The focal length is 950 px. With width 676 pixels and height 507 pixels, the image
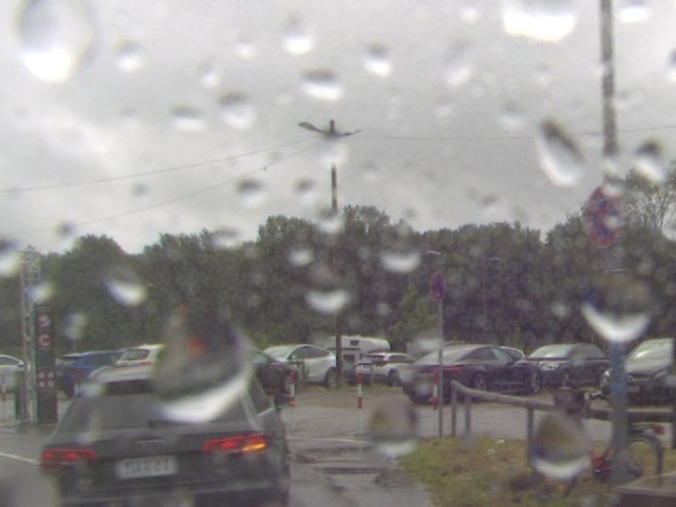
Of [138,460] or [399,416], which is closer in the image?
[138,460]

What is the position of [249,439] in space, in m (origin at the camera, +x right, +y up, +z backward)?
(-0.60, -1.23, -6.64)

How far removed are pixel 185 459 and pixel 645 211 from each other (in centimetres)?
345

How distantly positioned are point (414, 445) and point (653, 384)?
835cm

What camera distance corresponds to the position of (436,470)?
35.4ft

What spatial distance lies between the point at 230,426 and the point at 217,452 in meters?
0.19

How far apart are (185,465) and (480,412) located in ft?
45.9

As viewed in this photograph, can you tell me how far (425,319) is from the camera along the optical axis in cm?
5581

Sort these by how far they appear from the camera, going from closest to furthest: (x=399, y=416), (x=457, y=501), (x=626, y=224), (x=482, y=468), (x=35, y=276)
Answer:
(x=626, y=224)
(x=457, y=501)
(x=482, y=468)
(x=399, y=416)
(x=35, y=276)

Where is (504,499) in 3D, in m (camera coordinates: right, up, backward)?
(1.46, -2.07, -8.13)

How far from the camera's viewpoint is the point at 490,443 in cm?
1240

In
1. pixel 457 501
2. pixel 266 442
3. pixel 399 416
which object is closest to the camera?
pixel 266 442

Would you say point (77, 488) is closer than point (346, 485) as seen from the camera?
Yes

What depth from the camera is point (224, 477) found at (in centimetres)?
642

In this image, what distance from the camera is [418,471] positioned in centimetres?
1123

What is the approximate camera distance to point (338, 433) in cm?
1644

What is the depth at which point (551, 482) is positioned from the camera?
27.0 feet

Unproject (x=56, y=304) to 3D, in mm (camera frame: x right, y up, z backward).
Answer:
(-5802, -1088, -21214)

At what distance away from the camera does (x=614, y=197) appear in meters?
6.39

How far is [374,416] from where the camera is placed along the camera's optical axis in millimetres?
19145

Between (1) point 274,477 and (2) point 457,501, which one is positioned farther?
(2) point 457,501

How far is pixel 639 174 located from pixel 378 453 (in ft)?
25.9

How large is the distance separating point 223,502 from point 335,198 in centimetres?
2556
